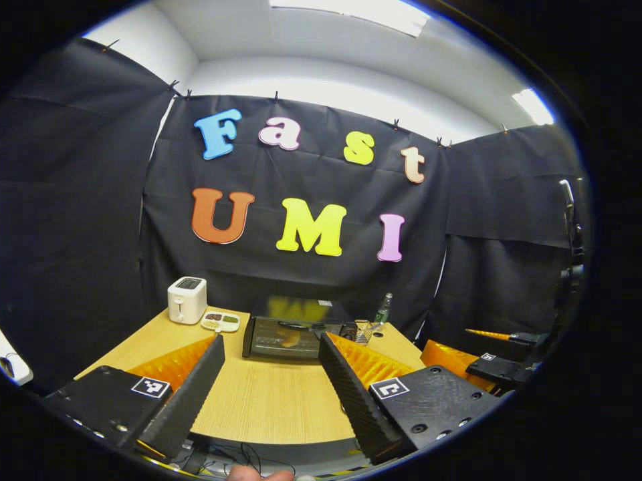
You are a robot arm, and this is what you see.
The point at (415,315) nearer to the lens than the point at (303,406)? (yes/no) no
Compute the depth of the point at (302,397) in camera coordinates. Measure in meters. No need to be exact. 0.41 metres
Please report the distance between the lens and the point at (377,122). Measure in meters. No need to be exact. 1.13 metres
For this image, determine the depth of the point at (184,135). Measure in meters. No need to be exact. 0.82 metres
